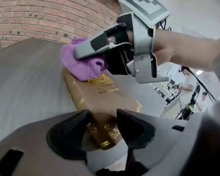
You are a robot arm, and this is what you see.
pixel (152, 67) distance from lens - 120 millimeters.
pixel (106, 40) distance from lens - 98 millimeters.
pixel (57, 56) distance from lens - 244 millimeters.
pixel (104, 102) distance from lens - 131 millimeters.
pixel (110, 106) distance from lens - 125 millimeters.
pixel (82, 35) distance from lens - 492 millimeters.
